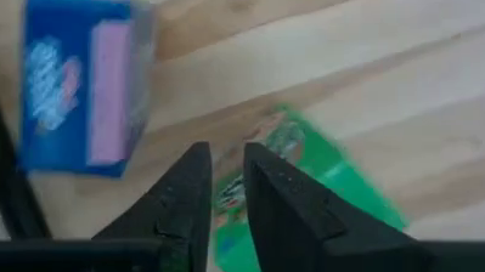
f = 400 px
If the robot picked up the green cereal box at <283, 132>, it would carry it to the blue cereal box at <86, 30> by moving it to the left in the frame.
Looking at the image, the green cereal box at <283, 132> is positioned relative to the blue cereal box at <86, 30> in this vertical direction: down.
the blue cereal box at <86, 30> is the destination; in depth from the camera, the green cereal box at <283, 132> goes closer
